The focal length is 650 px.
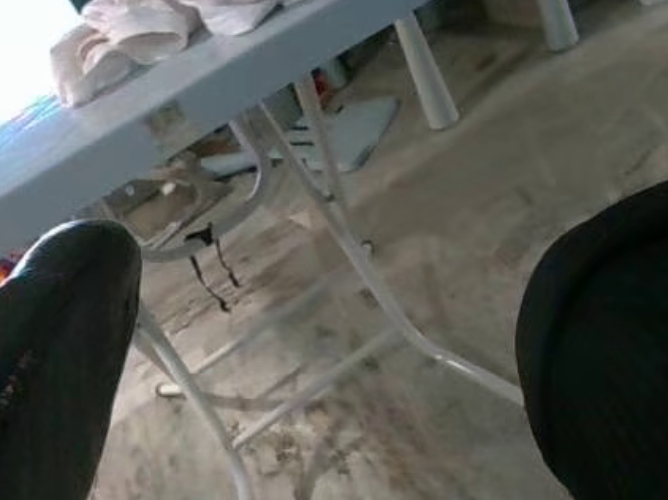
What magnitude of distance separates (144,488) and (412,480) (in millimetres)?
497

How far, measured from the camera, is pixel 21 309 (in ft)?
0.232

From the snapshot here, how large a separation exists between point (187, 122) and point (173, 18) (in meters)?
0.129

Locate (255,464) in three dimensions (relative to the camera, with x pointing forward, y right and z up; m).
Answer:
(1.103, -0.134, -0.362)

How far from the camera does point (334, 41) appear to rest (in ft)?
1.661

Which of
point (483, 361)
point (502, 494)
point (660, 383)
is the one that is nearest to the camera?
point (660, 383)

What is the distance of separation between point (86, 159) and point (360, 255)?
1.899 feet

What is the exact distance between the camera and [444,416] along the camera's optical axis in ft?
3.377

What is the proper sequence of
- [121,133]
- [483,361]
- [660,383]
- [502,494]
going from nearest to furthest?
[660,383] → [121,133] → [502,494] → [483,361]

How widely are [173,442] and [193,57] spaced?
878 mm

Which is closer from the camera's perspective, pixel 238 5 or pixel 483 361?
pixel 238 5

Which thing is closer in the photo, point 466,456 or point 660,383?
point 660,383

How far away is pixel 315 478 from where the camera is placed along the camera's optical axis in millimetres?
1038

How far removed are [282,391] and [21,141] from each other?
0.767m

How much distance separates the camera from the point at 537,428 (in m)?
0.086

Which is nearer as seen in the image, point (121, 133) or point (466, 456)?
point (121, 133)

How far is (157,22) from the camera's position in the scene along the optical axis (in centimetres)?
54.7

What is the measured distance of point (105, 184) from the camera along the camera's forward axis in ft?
1.570

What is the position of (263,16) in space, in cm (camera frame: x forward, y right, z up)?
(52.1, -5.8, 19.3)

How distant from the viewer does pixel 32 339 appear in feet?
0.222

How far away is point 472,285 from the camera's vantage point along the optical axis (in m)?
1.210

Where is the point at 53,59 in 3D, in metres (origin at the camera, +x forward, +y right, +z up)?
(0.549, -0.247, 0.168)

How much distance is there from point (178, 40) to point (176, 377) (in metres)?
0.556
